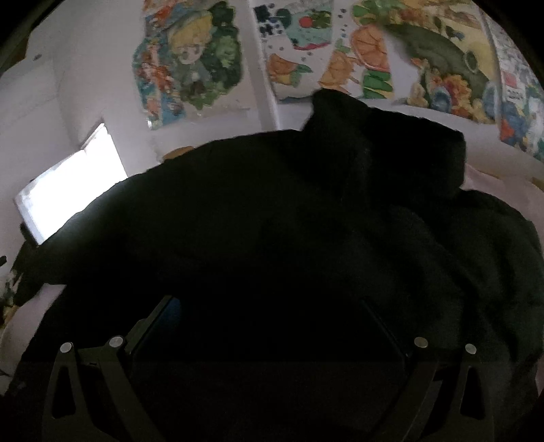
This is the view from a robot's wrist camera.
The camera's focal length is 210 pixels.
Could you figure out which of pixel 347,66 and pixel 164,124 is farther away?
pixel 164,124
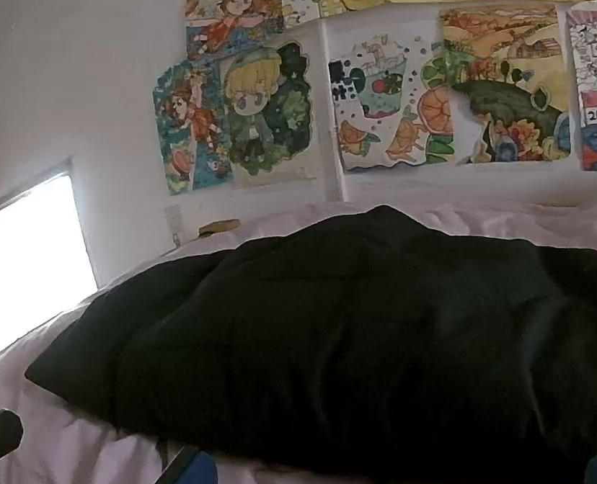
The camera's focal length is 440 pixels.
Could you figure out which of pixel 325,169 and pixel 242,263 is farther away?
pixel 325,169
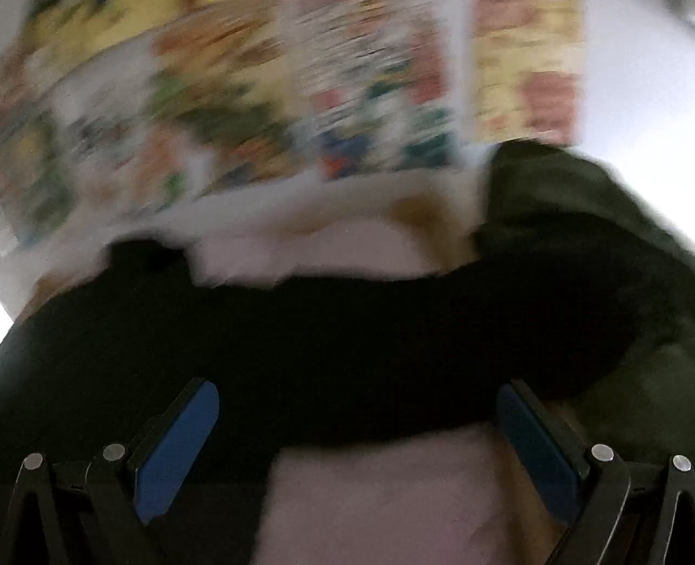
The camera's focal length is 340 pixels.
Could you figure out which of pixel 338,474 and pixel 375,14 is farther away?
pixel 375,14
